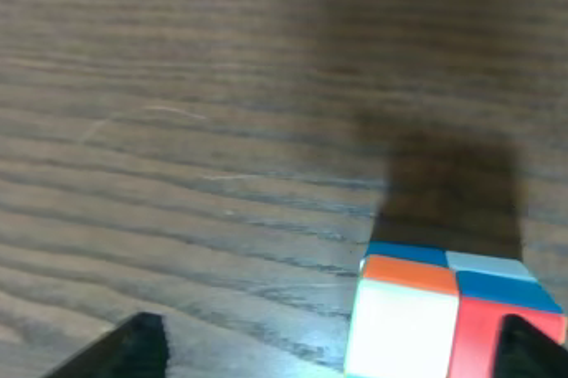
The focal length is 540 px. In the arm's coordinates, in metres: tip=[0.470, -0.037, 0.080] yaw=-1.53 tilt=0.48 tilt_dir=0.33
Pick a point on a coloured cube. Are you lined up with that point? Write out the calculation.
Coloured cube: at (436, 299)
Going straight down, the gripper lands at: (355, 254)
Error right in the picture: about 0.023 m
Error up in the picture: about -0.001 m
Picture right, in the arm's axes = (cos(yaw), sin(yaw)) = (cos(-1.53), sin(-1.53)) = (0.041, -0.999)
Picture up, in the arm's axes = (-sin(yaw), cos(yaw)) = (0.999, 0.041)
Move = error right * picture right + error up * picture up = 0.023 * (0.041, -0.999) + (-0.001) * (0.999, 0.041) = (0.000, -0.023) m
Goal = tip + move = (0.470, -0.037) + (0.000, -0.023) = (0.470, -0.060) m
Distance to move = sqrt(0.000^2 + (-0.023)^2) = 0.023 m
Lined up (within 0.02 m)? 0.023 >= 0.02, so no
